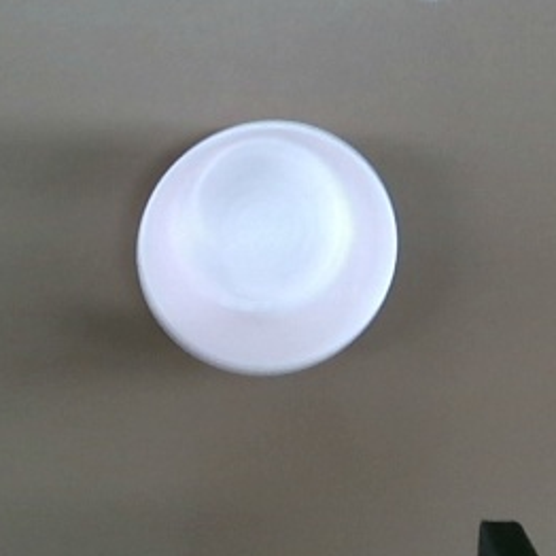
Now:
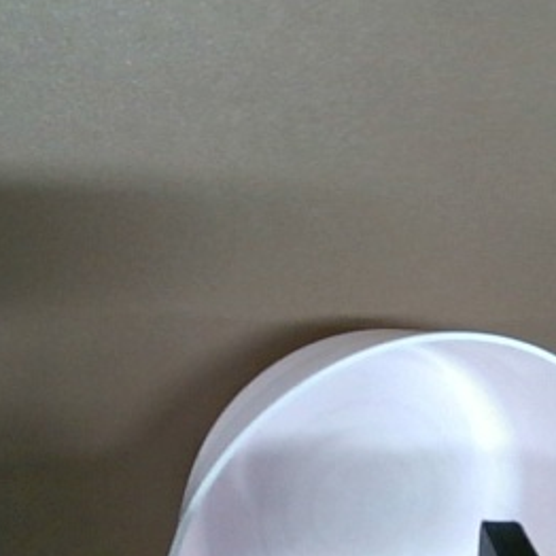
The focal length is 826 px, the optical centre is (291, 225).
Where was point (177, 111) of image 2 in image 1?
[157, 14]
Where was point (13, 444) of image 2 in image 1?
[79, 183]
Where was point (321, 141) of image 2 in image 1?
[234, 30]
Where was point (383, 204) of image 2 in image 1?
[270, 65]
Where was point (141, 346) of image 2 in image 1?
[141, 136]
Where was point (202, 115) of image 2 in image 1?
[170, 16]
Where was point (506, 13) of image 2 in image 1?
out of view
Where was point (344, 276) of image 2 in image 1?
[249, 104]
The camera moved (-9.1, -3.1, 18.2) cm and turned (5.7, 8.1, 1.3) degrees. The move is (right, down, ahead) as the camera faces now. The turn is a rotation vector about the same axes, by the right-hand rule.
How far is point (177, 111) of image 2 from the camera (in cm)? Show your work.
Match in image 1: (157, 14)
Lens distortion: small
Corrected for the turn = (157, 14) rotated by (-5.7, -8.1, -1.3) degrees = (34, 99)
Disparity in x = 34 − 177 = -143 px
Pixels from centre = 34 − 291 = -257 px
Depth = (focal length × move right − pixels from centre × move ahead) / disparity = (826 × (-9.1) − (-257) × 18.2) / (-143) = (-7516.6 − (-4677.4)) / (-143) = -2839.2 / (-143) = 19.9 cm
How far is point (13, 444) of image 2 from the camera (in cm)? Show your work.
Match in image 1: (79, 183)
Lens distortion: small
Corrected for the turn = (79, 183) rotated by (-5.7, -8.1, -1.3) degrees = (-51, 272)
Disparity in y = 272 − 444 = -172 px
Pixels from centre = 272 − 225 = 47 px
Depth = (focal length × move down − pixels from centre × move ahead) / disparity = (826 × (-3.1) − 47 × 18.2) / (-172) = (-2560.6 − 855.4) / (-172) = -3416 / (-172) = 19.9 cm
